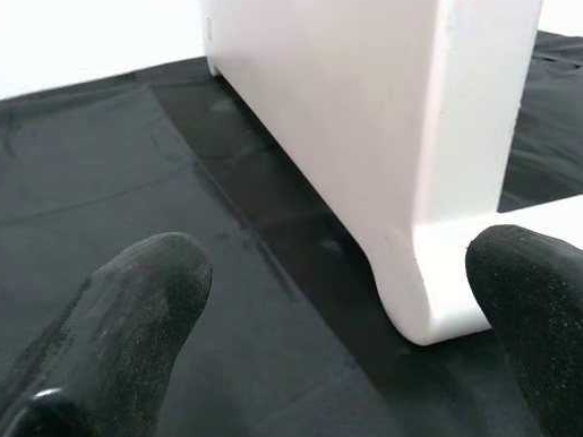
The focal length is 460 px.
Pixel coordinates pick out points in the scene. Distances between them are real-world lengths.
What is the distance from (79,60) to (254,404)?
53.4 centimetres

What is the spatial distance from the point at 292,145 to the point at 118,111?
9.50 inches

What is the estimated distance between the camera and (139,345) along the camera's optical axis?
0.07 metres

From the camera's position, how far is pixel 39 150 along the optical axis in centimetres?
39.8

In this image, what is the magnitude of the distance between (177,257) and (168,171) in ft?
0.87

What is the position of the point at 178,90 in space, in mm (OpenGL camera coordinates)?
(-126, 143, -514)

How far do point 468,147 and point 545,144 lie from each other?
214 millimetres

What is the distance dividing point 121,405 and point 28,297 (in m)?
0.20

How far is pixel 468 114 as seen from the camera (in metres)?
0.15

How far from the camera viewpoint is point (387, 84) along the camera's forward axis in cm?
16.7

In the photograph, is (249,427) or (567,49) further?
(567,49)

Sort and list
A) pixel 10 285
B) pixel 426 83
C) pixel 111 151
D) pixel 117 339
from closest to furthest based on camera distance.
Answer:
pixel 117 339 → pixel 426 83 → pixel 10 285 → pixel 111 151

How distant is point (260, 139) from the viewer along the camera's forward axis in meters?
0.38

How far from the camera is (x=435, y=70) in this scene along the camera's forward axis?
144 mm

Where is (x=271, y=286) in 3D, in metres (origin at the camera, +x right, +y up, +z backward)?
(-0.010, -0.033, -0.219)

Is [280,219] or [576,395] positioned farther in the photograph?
[280,219]

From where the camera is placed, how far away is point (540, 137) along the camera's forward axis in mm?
342

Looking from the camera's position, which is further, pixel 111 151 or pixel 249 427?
pixel 111 151

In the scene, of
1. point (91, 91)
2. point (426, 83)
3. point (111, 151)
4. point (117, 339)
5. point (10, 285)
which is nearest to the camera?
point (117, 339)

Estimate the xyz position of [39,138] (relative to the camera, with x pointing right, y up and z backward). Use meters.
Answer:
(-0.231, 0.073, -0.422)

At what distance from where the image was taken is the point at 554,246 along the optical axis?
79 mm

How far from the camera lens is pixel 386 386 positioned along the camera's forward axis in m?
0.17

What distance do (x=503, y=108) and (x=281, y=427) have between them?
13.4 centimetres
